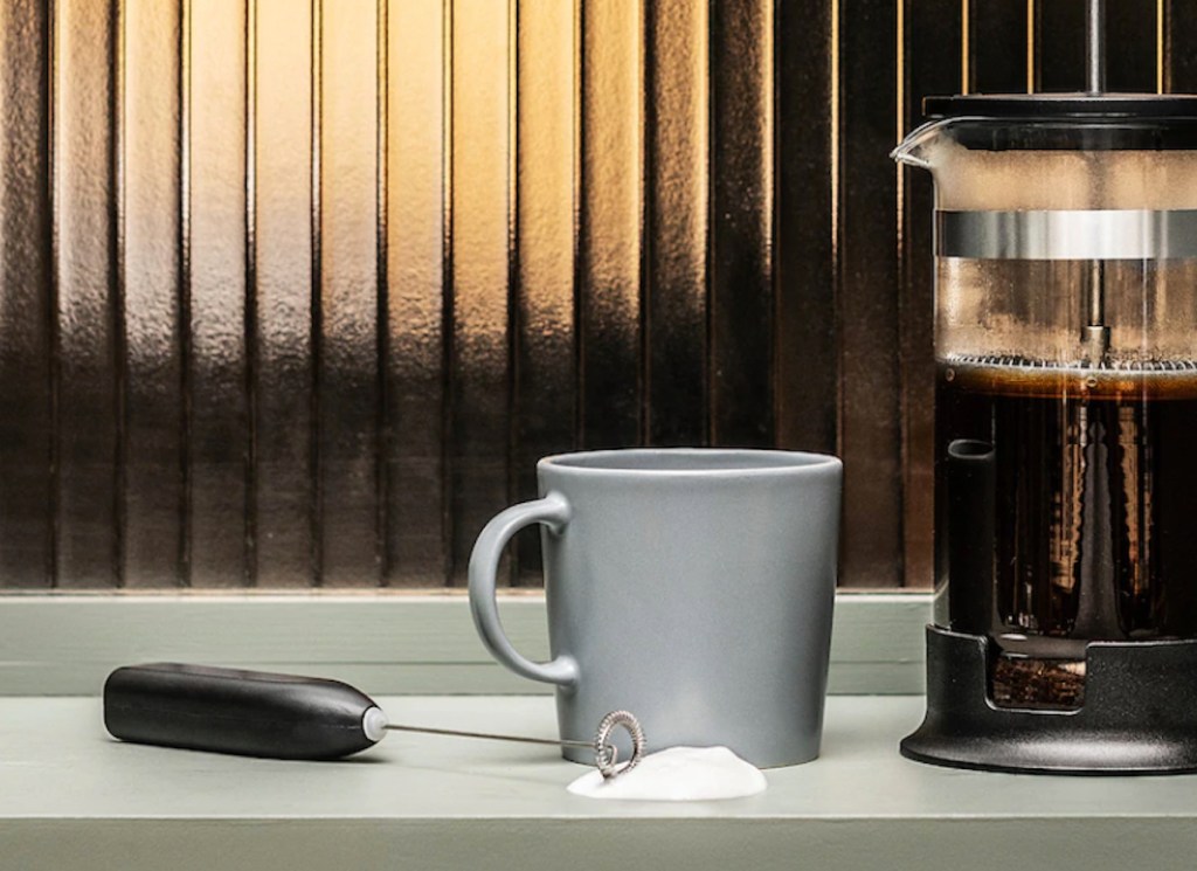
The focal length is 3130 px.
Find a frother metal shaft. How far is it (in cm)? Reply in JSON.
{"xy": [596, 745], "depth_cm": 95.0}
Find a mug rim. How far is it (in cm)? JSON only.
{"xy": [701, 462], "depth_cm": 103.9}
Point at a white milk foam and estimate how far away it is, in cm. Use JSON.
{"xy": [679, 778], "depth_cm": 92.9}
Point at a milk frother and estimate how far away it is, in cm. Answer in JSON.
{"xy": [286, 716], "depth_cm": 98.2}
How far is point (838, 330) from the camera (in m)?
1.114
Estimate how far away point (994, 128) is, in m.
0.982
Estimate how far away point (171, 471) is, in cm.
111.4
